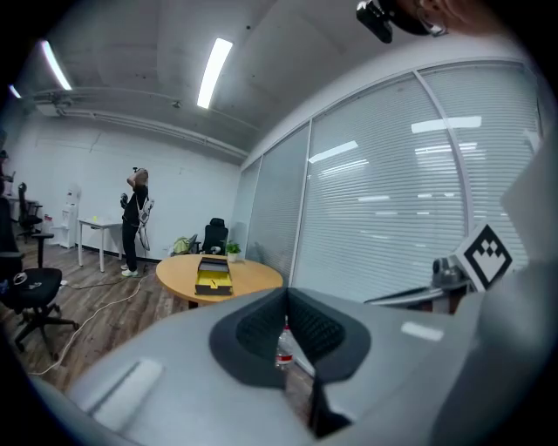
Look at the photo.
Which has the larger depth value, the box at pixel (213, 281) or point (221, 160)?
Point (221, 160).
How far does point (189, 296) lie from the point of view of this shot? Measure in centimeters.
Approximately 50.6cm.
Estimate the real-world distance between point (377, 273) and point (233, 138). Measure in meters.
Approximately 3.695m.
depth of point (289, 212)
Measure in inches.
Approximately 49.7in.
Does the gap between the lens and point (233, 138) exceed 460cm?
No.
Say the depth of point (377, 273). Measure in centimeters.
Approximately 60.1cm.
